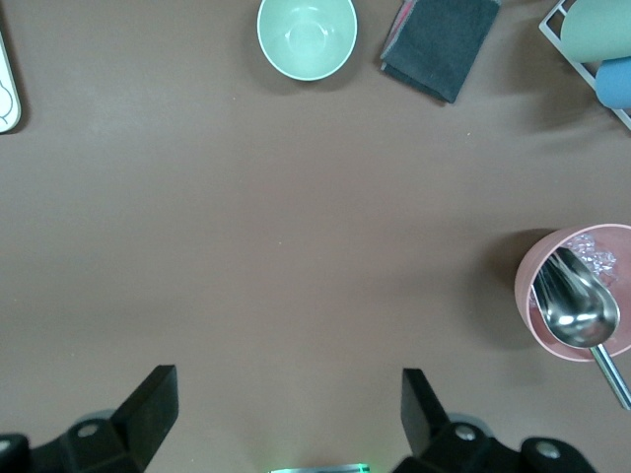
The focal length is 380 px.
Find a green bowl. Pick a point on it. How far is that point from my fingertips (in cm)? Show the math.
Where the fingertips would meet: at (292, 376), depth ≈ 16.4 cm
Green bowl: at (308, 36), depth ≈ 50.0 cm
Ahead = object depth − fingertip depth = 50.0 − 16.4 = 33.6 cm
Right of the fingertips ≈ -0.2 cm
Down from the fingertips ≈ -32.5 cm
Distance = √(ahead² + right² + down²) = √(33.6² + (-0.2)² + (-32.5)²) = 46.7 cm
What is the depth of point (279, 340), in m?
0.605
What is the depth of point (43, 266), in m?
0.564
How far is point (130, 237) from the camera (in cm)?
55.9
